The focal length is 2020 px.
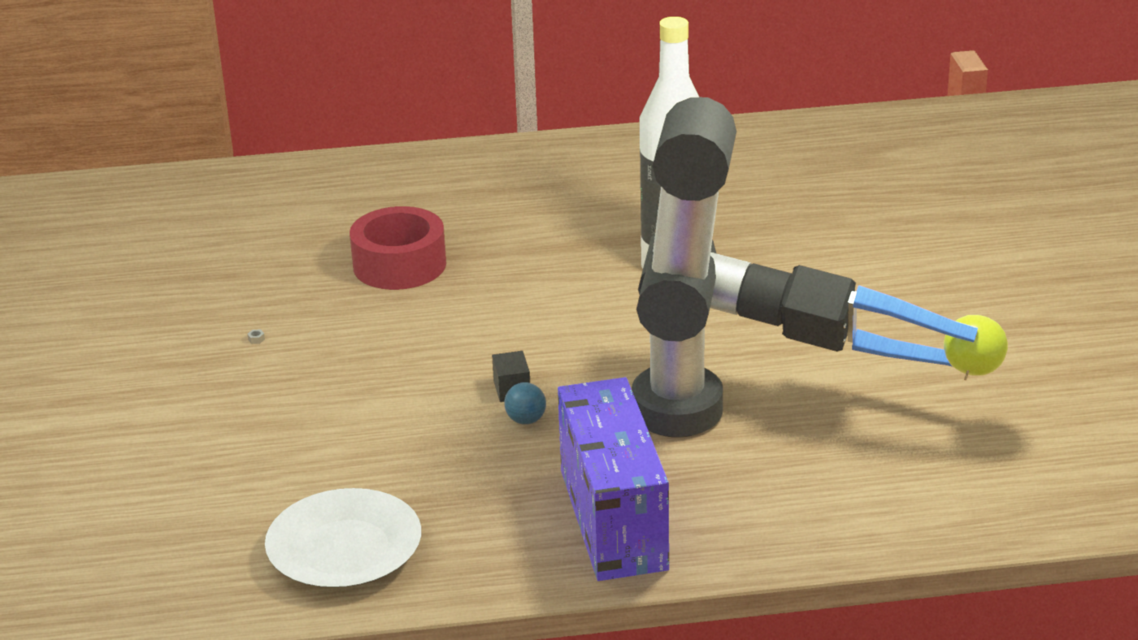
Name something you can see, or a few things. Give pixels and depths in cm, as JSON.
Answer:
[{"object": "nut", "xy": [256, 336], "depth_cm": 220.3}, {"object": "ball", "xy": [525, 403], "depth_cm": 203.7}]

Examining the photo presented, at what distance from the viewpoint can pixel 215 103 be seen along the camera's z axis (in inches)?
155.39

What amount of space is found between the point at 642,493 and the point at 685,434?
233mm

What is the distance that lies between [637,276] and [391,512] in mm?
505

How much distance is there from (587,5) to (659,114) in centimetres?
262.1

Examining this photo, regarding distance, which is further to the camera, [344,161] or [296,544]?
[344,161]

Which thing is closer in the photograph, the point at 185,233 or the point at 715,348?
the point at 715,348

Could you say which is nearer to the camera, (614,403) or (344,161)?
(614,403)

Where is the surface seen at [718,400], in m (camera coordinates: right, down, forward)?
(0.150, 0.081, 2.036)

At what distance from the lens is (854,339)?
2.040 metres

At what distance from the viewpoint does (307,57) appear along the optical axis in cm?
456.4

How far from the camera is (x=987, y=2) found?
4.703 metres

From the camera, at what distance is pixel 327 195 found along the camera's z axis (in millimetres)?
2484

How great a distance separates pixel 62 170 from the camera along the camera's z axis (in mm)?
3982

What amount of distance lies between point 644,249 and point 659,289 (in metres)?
0.348

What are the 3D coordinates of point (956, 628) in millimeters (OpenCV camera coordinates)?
(553, 440, 2887)

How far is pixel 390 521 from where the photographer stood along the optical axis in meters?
1.922

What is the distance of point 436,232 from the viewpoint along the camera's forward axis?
7.556 ft
